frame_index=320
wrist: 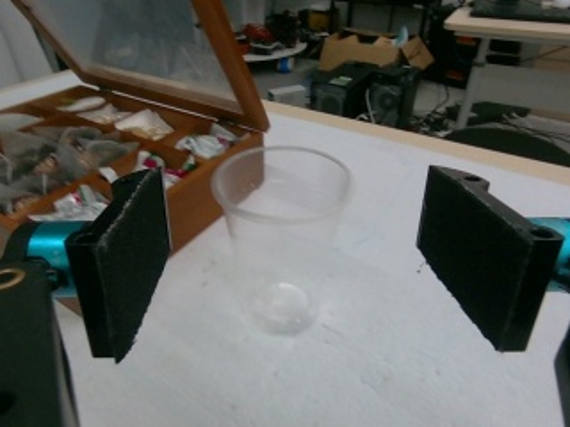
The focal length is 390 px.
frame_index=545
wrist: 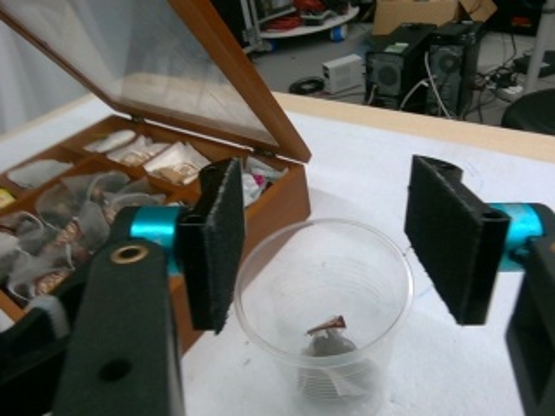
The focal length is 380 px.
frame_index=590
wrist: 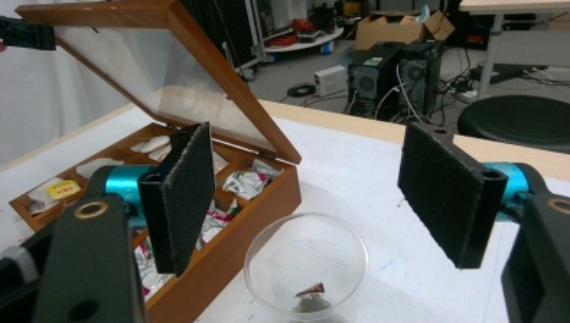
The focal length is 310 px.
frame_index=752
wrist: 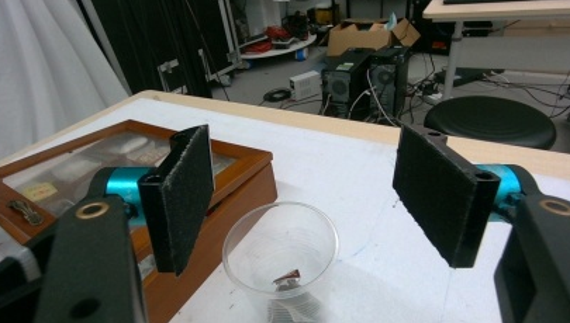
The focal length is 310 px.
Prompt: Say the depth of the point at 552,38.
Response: 135.6 cm

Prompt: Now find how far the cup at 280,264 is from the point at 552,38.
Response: 174.2 cm

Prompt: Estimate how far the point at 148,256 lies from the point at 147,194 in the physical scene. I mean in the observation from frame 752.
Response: 19.6 cm

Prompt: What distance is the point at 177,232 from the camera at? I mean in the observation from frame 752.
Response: 8.3 cm

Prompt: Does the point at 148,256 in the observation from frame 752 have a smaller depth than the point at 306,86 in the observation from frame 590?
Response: Yes

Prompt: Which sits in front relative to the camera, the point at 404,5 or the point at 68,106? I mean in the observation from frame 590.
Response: The point at 68,106

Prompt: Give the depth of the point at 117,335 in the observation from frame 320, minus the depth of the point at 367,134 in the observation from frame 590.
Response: -38.2 cm

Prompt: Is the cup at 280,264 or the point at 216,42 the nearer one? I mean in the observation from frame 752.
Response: The cup at 280,264

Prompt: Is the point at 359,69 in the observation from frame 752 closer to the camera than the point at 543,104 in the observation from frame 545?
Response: No

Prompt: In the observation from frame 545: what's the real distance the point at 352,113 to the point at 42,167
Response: 34.1 cm

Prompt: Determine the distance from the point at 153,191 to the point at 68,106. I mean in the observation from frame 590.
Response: 189.7 cm

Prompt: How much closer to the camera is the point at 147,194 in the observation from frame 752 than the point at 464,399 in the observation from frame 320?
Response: 12.6 cm

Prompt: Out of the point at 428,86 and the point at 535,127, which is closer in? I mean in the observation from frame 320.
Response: The point at 535,127

